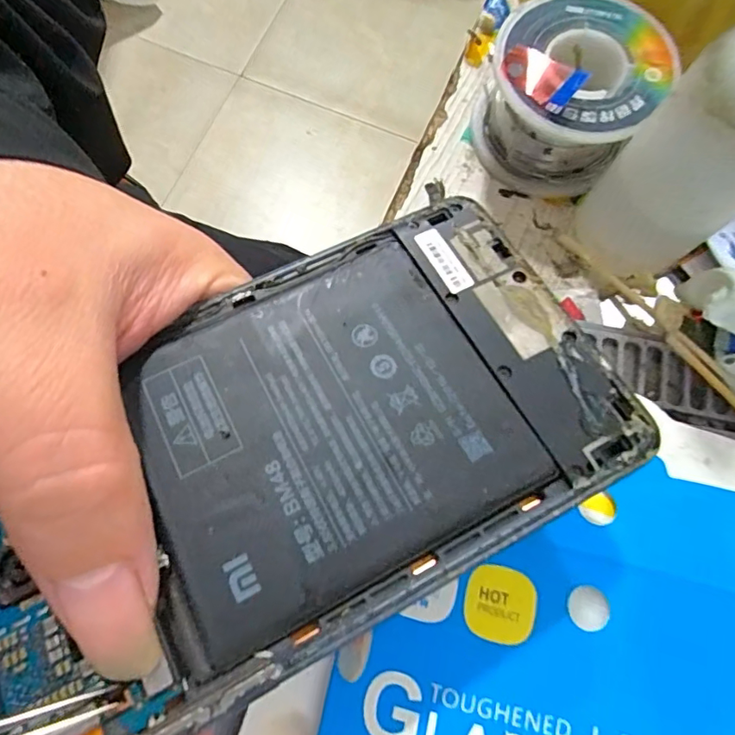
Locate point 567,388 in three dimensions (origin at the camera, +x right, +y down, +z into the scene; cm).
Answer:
(4.2, 0.4, 11.4)

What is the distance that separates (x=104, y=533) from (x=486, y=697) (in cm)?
9.7

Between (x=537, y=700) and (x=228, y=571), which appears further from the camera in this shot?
(x=537, y=700)

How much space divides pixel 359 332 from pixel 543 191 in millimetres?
105

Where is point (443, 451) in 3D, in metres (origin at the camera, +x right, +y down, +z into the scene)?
(0.015, 0.017, 0.107)

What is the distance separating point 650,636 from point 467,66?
0.19m

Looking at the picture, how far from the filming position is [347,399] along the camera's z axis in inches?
4.31

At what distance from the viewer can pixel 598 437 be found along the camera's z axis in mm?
110

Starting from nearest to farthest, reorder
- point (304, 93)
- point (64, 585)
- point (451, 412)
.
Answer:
point (64, 585)
point (451, 412)
point (304, 93)

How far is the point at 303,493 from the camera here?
0.10 metres

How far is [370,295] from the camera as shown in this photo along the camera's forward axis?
12.0 centimetres

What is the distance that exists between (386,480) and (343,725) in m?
0.07

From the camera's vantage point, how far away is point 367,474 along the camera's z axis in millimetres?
104

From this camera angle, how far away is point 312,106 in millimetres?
1091

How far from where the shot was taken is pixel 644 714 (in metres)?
0.13

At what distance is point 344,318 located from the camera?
0.12 meters

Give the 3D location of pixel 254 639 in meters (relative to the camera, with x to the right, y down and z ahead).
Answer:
(-0.020, 0.048, 0.092)

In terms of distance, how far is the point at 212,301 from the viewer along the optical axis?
4.66 inches

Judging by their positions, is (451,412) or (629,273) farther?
(629,273)

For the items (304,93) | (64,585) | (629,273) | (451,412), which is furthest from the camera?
(304,93)

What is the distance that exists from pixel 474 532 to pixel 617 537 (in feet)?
0.19

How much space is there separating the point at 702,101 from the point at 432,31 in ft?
4.22
